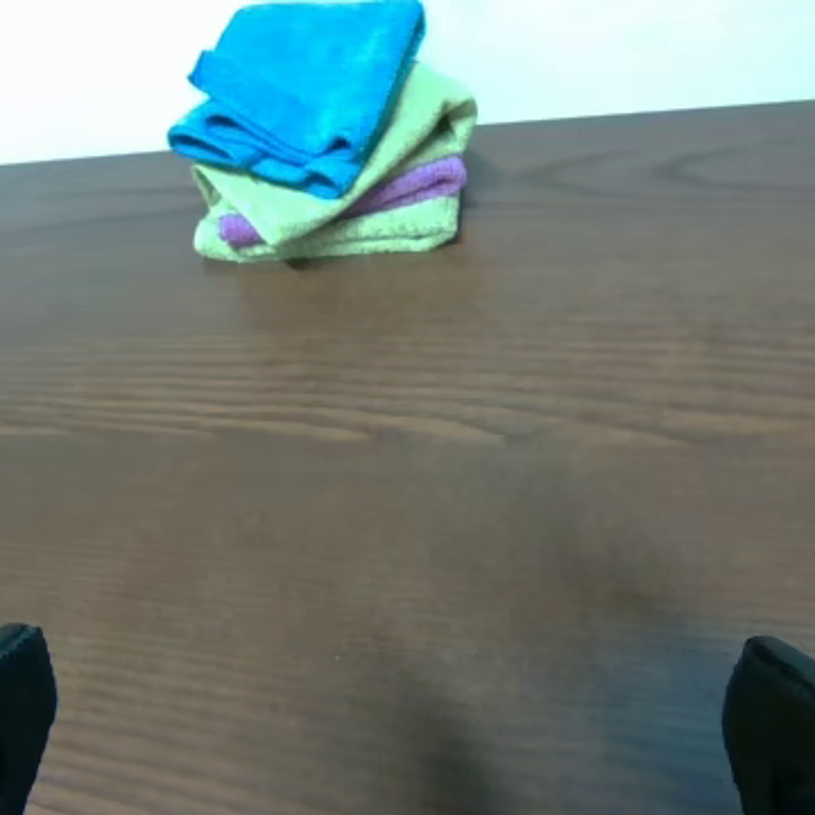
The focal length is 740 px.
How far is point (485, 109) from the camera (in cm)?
59.4
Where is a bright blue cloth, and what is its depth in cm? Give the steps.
Location: (299, 75)
Edges: (216, 47), (388, 112)
Span in pixels = sqrt((388 - 216)**2 + (112 - 47)**2) = 184 px
Real span ~ 10.9 cm
Distance = focal length * real span / span in pixels = 740 * 10.9 / 184 = 43.8 cm
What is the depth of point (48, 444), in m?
0.368
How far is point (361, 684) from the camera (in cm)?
24.8
